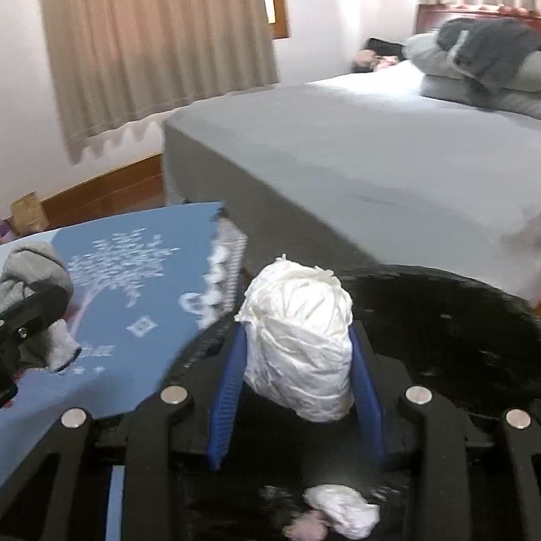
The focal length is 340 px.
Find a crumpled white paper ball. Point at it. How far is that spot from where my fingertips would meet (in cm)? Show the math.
Where the fingertips would meet: at (300, 343), depth ~ 12.9 cm
Crumpled white paper ball: at (297, 336), depth ~ 10.5 cm
Ahead = object depth - fingertip depth = 10.5 - 12.9 = -2.4 cm
Right of the fingertips ~ -0.1 cm
Down from the fingertips ~ -0.9 cm
Distance = sqrt(ahead**2 + right**2 + down**2) = sqrt((-2.4)**2 + (-0.1)**2 + (-0.9)**2) = 2.6 cm
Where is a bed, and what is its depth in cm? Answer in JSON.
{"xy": [406, 163], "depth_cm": 67.4}
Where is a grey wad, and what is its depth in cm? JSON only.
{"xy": [31, 275], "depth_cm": 13.4}
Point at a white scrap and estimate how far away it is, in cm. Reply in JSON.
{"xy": [343, 508], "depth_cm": 26.4}
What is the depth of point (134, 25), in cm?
157.5
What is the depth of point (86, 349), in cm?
29.4
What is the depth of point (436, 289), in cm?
29.7
